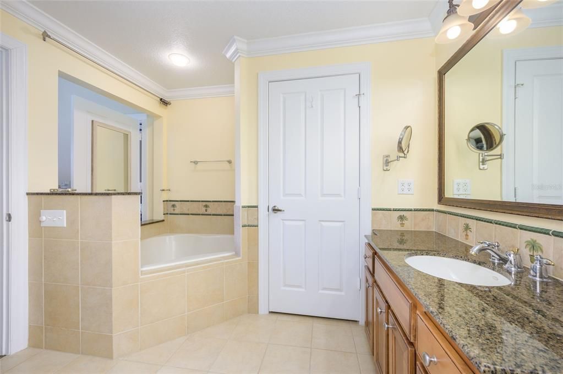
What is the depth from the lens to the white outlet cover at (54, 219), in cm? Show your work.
Edges: (39, 218), (66, 218)
True size across the line of sight ≈ 17.8 cm
Size in pixels = 66 - 39 = 27 px
Focal length ≈ 220 px
Distance from the camera = focal length × true size / size in pixels = 220 × 17.8 / 27 = 145.0 cm
